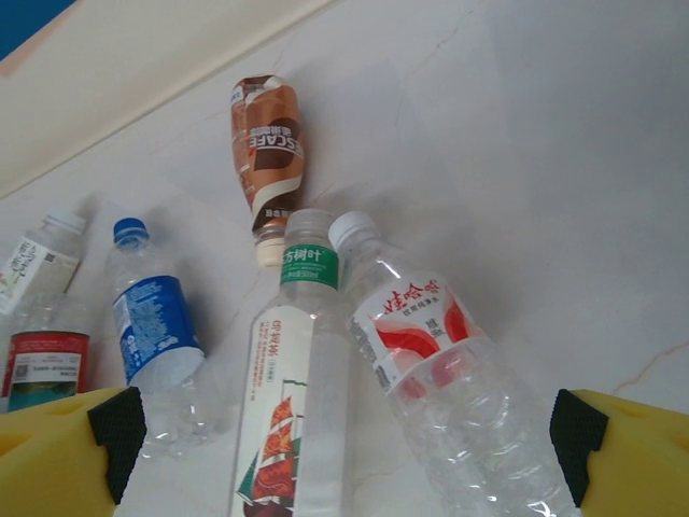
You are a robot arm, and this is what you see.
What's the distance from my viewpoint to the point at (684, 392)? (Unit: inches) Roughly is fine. 8 in.
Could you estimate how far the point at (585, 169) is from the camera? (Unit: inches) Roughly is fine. 10 in.
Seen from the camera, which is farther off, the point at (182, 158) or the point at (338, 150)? The point at (182, 158).
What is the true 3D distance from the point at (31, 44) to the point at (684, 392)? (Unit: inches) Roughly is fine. 26 in.
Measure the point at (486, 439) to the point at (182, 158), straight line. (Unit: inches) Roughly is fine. 16 in.
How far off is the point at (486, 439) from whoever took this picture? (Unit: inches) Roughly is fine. 8 in.
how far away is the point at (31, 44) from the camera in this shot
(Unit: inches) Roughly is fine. 19 in.
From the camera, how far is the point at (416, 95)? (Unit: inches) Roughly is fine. 14 in.
